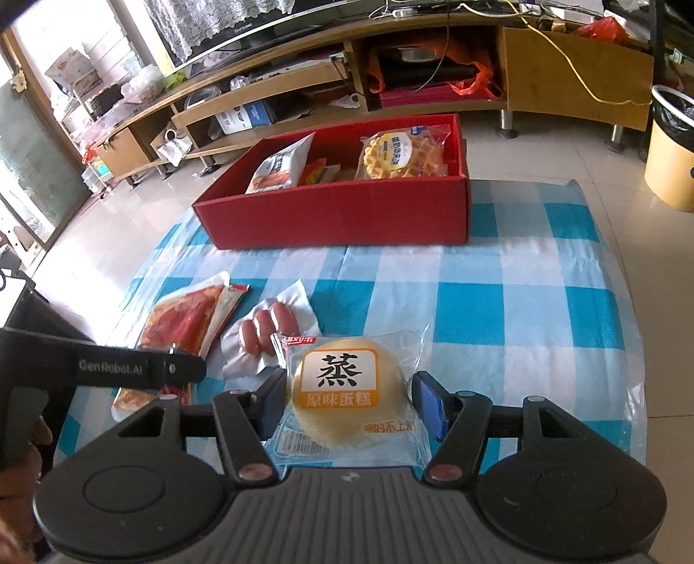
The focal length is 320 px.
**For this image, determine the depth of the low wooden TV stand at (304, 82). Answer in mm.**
727

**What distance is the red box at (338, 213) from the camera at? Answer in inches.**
11.0

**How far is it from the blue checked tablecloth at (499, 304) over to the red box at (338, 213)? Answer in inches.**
6.2

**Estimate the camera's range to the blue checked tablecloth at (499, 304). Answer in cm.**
23.6

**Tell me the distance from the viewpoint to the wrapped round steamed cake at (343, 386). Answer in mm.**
126

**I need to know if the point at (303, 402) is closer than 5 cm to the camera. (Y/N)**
N

